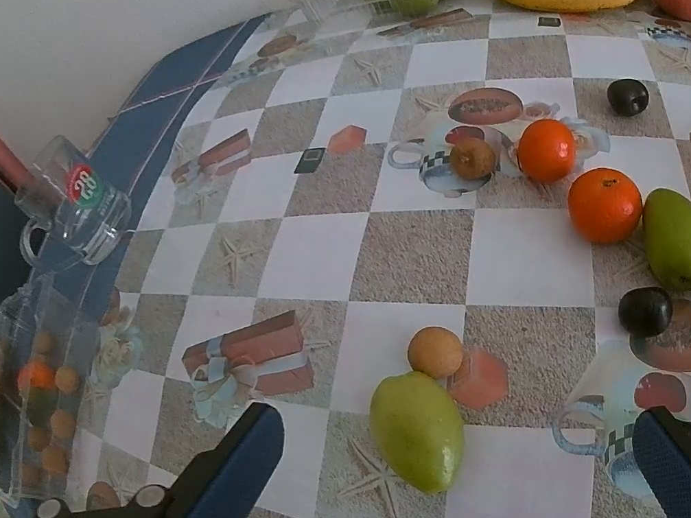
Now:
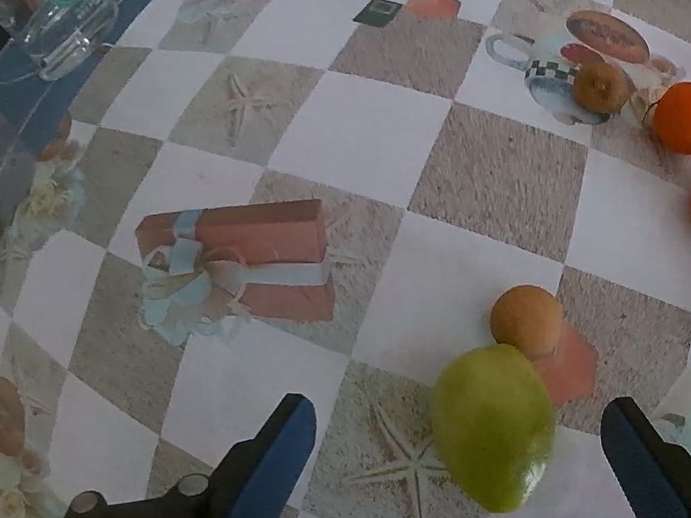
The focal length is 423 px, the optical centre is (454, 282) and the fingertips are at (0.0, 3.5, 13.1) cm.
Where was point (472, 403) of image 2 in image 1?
[384, 414]
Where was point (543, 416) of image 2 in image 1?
[436, 412]
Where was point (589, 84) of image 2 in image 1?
[458, 161]
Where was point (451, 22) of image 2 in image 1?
[361, 150]
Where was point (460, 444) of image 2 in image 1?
[385, 445]
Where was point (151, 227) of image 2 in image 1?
[192, 354]
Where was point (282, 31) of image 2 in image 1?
[249, 195]
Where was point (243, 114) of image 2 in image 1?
[236, 264]
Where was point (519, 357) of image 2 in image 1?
[421, 377]
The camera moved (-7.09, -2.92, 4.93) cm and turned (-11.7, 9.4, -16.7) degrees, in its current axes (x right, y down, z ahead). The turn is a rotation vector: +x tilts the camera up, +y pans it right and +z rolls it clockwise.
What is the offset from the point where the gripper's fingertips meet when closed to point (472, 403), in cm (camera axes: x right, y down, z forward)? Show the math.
In image 1: (384, 414)
Lens distortion: small
With the camera's turn undone = (384, 414) rotated by (11.7, -9.4, 16.7) degrees = (291, 293)
Shift in x = 291 - 472 = -181 px
Pixels from centre = 291 - 454 = -163 px
Depth = (focal length · move right - pixels from centre · move ahead) / shift = (423 · (-7.09) - (-163) · 4.93) / (-181) = (-2999.07 - (-803.59)) / (-181) = -2195.48 / (-181) = 12.1 cm
Right of the camera = (x - centre x) · depth / focal length = (472 - 454) · 12.1 / 423 = 0.5 cm
Down from the camera = (y - centre y) · depth / focal length = (403 - 282) · 12.1 / 423 = 3.5 cm
Offset = (right, down, depth) - fingertips = (0.5, 3.5, 12.1) - (0.0, 3.5, 13.1) = (0.5, 0.0, -1.0) cm
Would closing now pinch that exact spot? yes
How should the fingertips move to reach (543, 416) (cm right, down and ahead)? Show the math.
In image 1: (436, 412)
Lens distortion: small
With the camera's turn undone = (436, 412) rotated by (11.7, -9.4, 16.7) degrees = (344, 305)
Shift in x = 344 - 543 = -199 px
Pixels from centre = 344 - 454 = -110 px
Depth = (focal length · move right - pixels from centre · move ahead) / shift = (423 · (-7.09) - (-110) · 4.93) / (-199) = (-2999.07 - (-542.3)) / (-199) = -2456.77 / (-199) = 12.3 cm
Right of the camera ≈ 2.8 cm
Down from the camera ≈ 4.1 cm
Offset = (right, down, depth) - fingertips = (2.8, 4.1, 12.3) - (0.0, 3.5, 13.1) = (2.8, 0.6, -0.8) cm
Would closing now pinch that exact spot? maybe
